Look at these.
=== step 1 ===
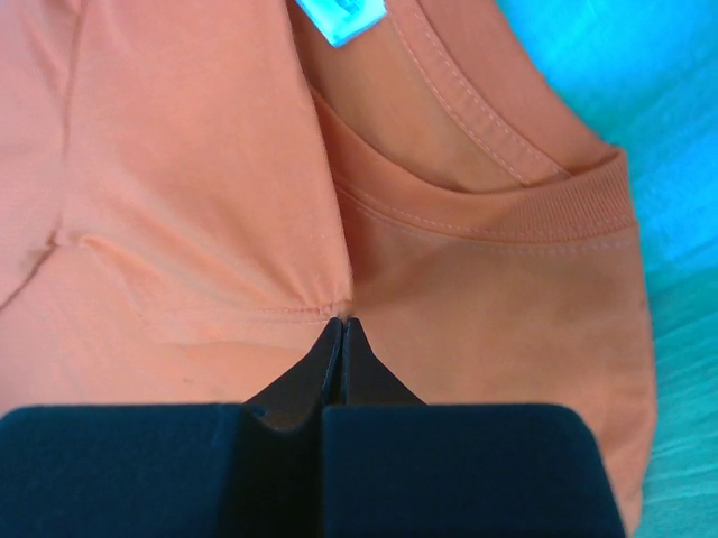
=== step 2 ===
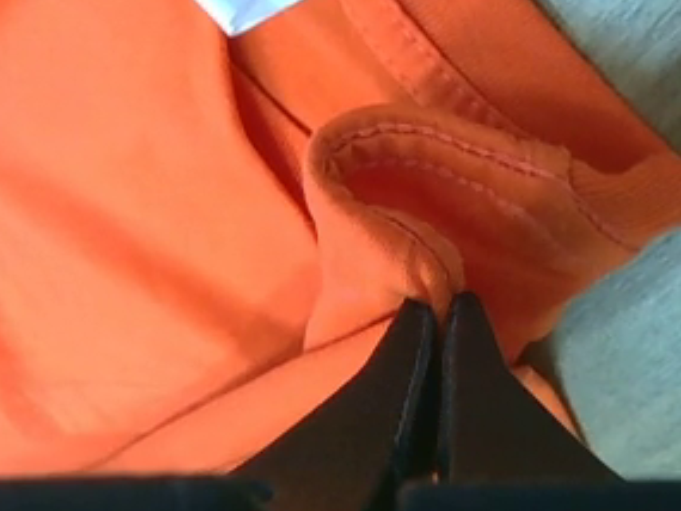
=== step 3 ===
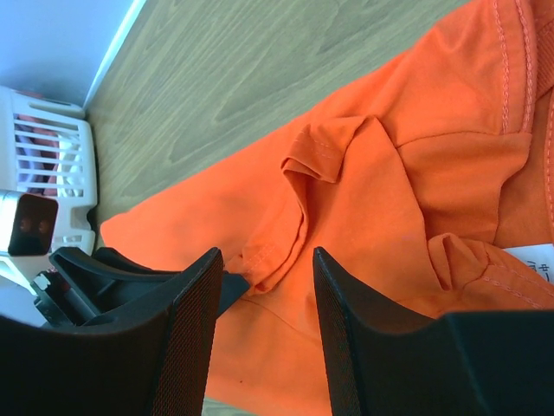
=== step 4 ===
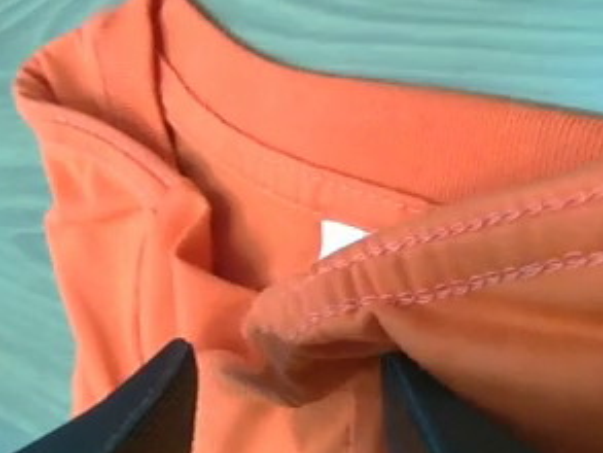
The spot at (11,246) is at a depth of 32.8 cm.
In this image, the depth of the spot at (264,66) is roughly 17.6 cm.
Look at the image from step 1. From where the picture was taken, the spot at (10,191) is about 26.4 cm away.
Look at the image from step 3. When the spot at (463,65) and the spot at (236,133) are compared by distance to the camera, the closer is the spot at (463,65).
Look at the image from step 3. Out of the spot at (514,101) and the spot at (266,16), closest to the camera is the spot at (514,101).
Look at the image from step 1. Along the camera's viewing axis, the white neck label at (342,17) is 15.0 cm out.
